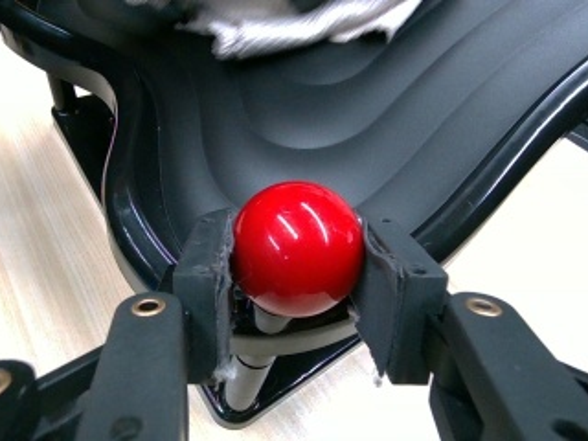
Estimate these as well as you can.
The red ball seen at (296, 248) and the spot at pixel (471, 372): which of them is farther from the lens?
The red ball seen at (296, 248).
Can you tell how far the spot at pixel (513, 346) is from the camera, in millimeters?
64 millimeters.
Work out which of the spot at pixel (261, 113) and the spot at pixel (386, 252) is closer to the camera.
The spot at pixel (386, 252).
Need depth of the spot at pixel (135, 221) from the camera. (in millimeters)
125 millimeters.
